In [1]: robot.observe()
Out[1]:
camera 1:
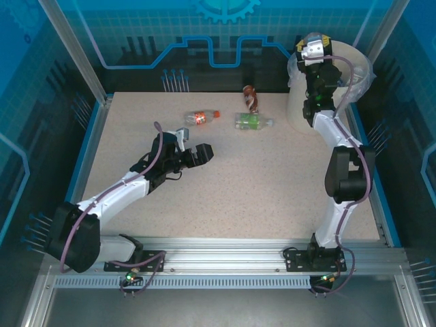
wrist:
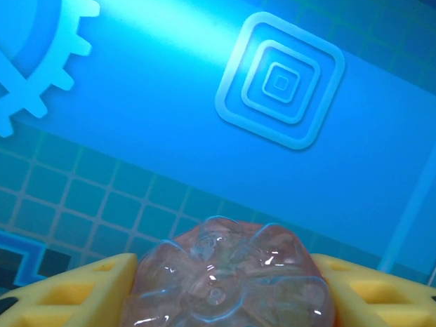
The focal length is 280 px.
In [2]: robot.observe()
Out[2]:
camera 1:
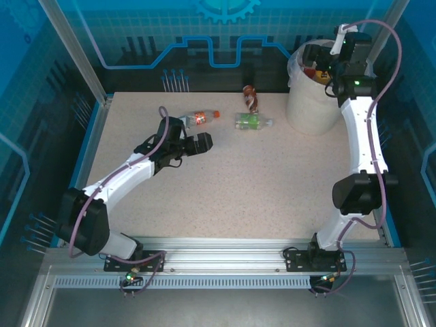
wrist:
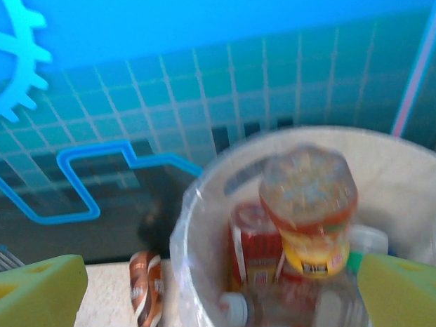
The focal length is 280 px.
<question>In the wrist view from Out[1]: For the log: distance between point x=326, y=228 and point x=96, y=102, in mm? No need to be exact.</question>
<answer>Approximately 275 mm</answer>
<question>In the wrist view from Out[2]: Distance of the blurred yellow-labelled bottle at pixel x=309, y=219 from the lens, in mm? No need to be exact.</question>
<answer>Approximately 172 mm</answer>
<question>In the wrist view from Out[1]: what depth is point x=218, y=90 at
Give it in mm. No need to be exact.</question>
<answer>Approximately 276 mm</answer>
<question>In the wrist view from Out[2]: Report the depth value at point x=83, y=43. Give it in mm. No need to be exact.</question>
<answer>Approximately 288 mm</answer>
